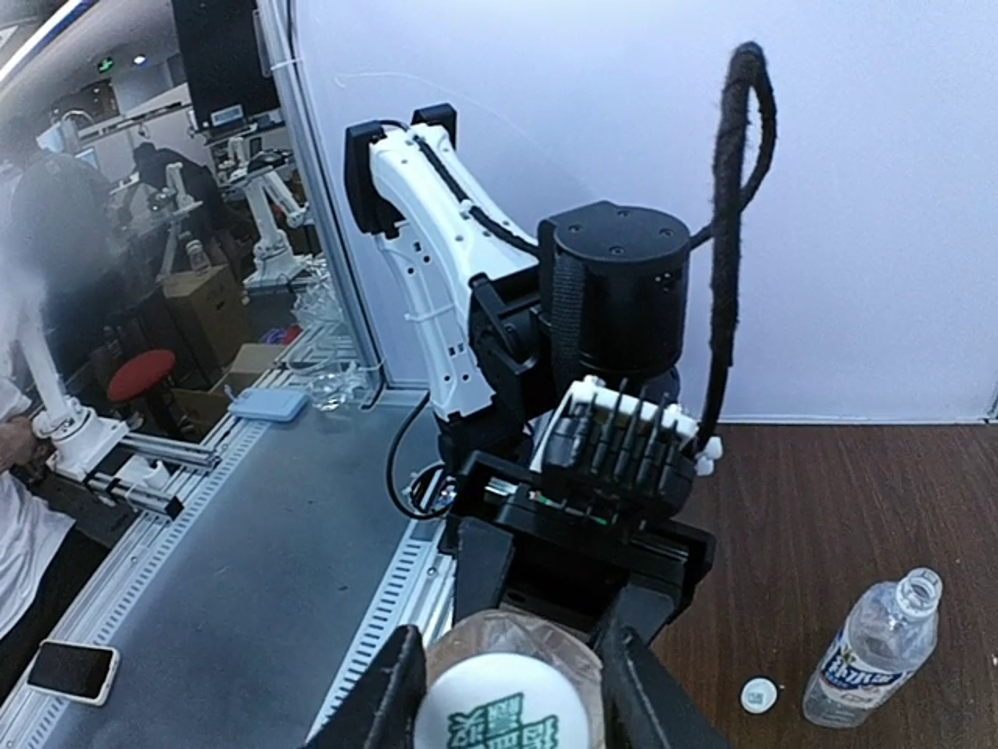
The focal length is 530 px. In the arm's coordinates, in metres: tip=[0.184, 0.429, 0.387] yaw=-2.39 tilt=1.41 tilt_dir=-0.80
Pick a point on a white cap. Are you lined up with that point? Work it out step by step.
White cap: at (493, 695)
Spot straight below the gripper: (515, 654)
Offset right in the picture: about -0.003 m
Offset up in the picture: about -0.012 m
Picture right, in the arm's axes = (cos(yaw), sin(yaw)) = (cos(-2.39), sin(-2.39)) = (-0.731, -0.683)
Picture up, in the arm's axes = (-sin(yaw), cos(yaw)) = (0.683, -0.731)
Move = offset right * picture right + offset up * picture up = -0.003 * (-0.731, -0.683) + (-0.012) * (0.683, -0.731) = (-0.006, 0.011) m
New position = tip + move = (0.184, 0.429) + (-0.006, 0.011) = (0.178, 0.440) m
Length of the move = sqrt((-0.006)^2 + 0.011^2) = 0.013 m
Lined up (within 0.02 m)? 0.013 < 0.02, so yes
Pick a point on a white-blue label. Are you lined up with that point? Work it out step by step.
White-blue label: at (850, 682)
Spot straight below the gripper: (515, 654)
Offset right in the picture: about 0.207 m
Offset up in the picture: about 0.063 m (as if seen from straight overhead; perspective puts the point's pixel below the landing spot)
Picture right, in the arm's axes = (cos(yaw), sin(yaw)) = (cos(-2.39), sin(-2.39)) = (-0.731, -0.683)
Picture up, in the arm's axes = (-sin(yaw), cos(yaw)) = (0.683, -0.731)
Move = offset right * picture right + offset up * picture up = 0.207 * (-0.731, -0.683) + 0.063 * (0.683, -0.731) = (-0.108, -0.187) m
New position = tip + move = (0.184, 0.429) + (-0.108, -0.187) = (0.076, 0.242) m
Length of the move = sqrt((-0.108)^2 + (-0.187)^2) = 0.216 m
Lined up (within 0.02 m)? 0.216 >= 0.02, so no
